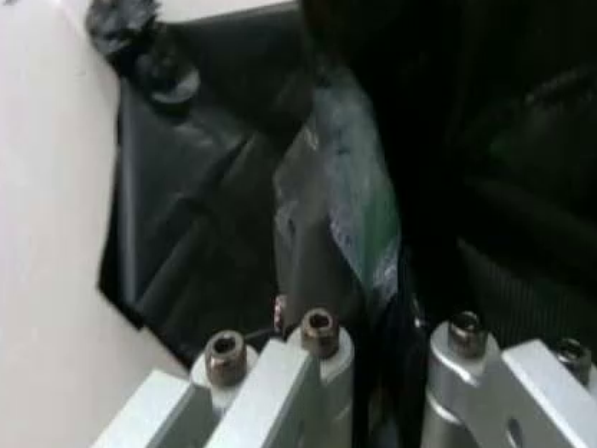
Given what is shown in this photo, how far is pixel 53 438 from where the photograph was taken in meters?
0.393

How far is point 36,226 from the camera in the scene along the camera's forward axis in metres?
0.419

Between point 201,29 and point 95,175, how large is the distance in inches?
5.94

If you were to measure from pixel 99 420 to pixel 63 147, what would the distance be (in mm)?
187

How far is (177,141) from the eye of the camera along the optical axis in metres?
0.450

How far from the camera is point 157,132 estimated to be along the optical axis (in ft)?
1.463

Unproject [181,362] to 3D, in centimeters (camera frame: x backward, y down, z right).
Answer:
(-42.7, 9.4, -10.4)

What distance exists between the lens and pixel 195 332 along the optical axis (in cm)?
41.3

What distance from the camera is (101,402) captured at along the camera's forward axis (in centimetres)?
41.0

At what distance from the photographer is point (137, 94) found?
451 millimetres

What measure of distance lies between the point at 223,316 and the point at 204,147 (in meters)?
0.124

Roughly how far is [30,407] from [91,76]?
0.752 ft

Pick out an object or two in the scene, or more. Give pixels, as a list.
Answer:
- garbage bag (363, 227)

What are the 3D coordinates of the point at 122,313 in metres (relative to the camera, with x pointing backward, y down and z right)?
(-0.415, 0.059, -0.152)

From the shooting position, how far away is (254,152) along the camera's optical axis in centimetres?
47.0
